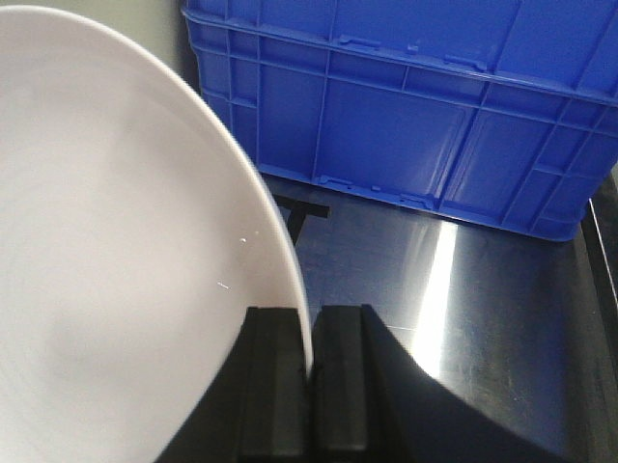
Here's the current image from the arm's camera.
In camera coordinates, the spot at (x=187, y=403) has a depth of 15.8 centimetres.
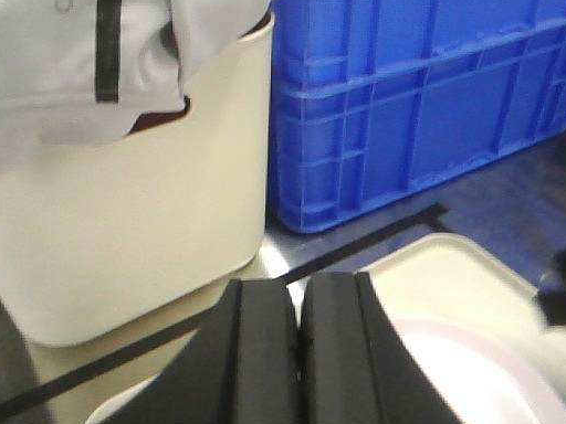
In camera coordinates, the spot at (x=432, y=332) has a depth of 44.1 centimetres.
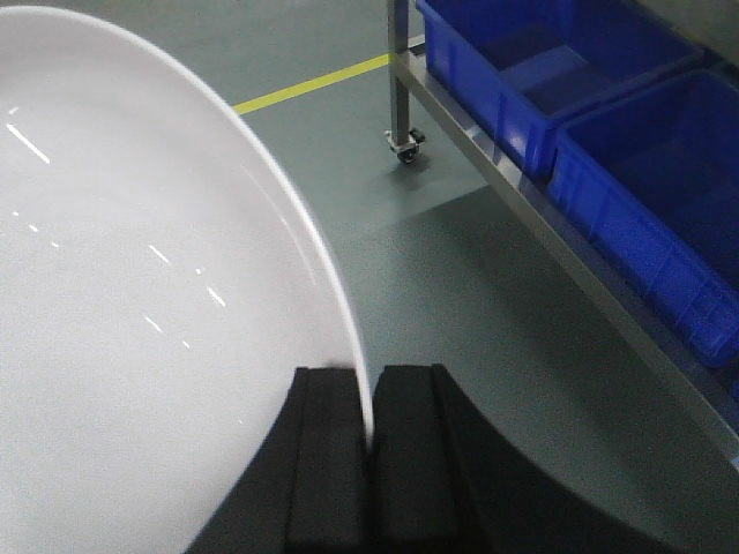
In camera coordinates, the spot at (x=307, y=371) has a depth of 12.0 centimetres.
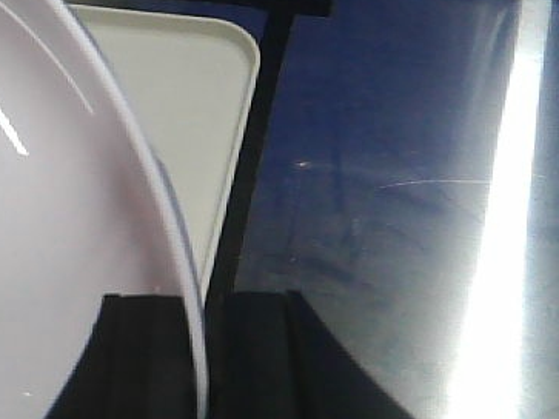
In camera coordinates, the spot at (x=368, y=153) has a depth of 41.0 centimetres.
